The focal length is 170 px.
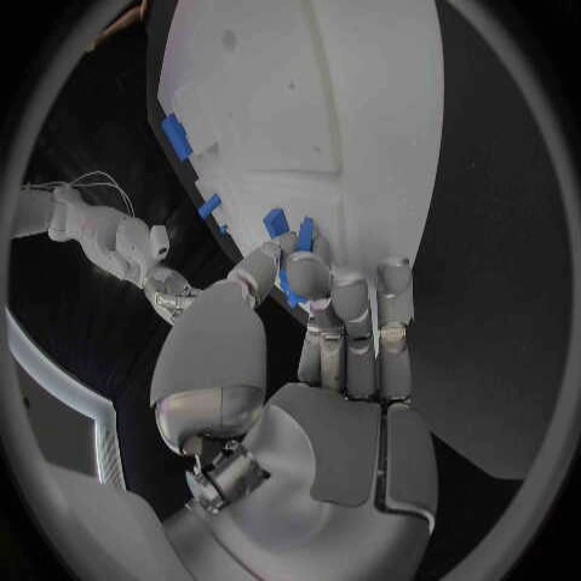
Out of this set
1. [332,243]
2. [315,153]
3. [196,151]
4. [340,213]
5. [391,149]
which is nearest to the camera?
[391,149]

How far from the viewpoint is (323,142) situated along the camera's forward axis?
0.071 meters

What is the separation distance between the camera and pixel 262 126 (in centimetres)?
8.8

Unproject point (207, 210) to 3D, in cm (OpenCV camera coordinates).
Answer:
(-12.8, -9.7, 21.4)

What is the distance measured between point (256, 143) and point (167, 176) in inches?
27.60

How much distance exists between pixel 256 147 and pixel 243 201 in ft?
0.300

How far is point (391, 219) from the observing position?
0.081m

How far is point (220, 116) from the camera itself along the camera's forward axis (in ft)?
0.357

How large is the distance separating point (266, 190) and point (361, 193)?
0.278 feet

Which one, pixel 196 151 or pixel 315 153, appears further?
pixel 196 151

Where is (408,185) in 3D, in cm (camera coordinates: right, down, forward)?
(5.7, -4.1, 6.2)

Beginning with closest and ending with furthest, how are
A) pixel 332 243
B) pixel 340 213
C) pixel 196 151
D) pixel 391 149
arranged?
pixel 391 149 < pixel 340 213 < pixel 332 243 < pixel 196 151

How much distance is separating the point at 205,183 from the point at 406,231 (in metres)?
0.290

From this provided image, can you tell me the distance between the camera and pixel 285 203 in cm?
12.9

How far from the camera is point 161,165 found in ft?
1.500

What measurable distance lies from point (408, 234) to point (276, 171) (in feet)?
0.343

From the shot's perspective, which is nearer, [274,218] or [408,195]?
[408,195]

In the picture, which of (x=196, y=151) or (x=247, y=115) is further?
(x=196, y=151)

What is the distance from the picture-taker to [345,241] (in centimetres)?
11.8

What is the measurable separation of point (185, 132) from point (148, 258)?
20.6 cm

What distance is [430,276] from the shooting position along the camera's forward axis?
85 millimetres

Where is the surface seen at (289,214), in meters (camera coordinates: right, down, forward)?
(-0.003, -0.052, 0.134)

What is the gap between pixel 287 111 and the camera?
0.229 ft
